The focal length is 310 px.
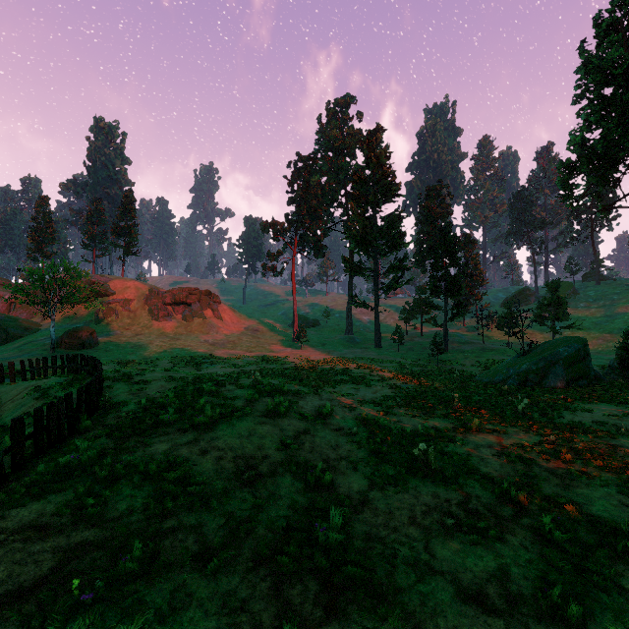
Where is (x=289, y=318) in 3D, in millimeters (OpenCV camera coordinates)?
(-5673, 1001, 71188)

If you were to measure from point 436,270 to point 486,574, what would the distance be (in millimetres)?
38911

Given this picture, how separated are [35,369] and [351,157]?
183 feet

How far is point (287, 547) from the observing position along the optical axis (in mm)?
5219

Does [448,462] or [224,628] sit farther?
[448,462]

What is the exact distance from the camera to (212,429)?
8.52m

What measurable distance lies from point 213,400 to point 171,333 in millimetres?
39264

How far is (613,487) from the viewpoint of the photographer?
7324 mm

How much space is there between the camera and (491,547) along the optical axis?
214 inches

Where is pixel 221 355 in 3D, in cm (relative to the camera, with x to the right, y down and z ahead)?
(-1123, 493, 3803)

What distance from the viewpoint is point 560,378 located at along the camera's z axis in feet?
63.9

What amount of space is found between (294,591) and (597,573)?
4572mm

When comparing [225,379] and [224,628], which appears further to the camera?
[225,379]

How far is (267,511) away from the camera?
20.2ft

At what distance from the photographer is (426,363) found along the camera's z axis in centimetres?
3566

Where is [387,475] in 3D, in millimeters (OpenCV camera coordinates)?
(1888, 4143, 8109)

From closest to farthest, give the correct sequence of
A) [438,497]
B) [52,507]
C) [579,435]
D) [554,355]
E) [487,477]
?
[52,507] → [438,497] → [487,477] → [579,435] → [554,355]

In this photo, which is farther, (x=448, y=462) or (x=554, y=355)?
(x=554, y=355)

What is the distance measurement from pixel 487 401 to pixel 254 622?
15713 millimetres

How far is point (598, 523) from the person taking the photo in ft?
19.5

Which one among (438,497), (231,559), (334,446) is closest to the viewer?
(231,559)

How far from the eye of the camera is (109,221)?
76.0 metres

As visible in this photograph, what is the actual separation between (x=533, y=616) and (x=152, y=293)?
58.5 meters
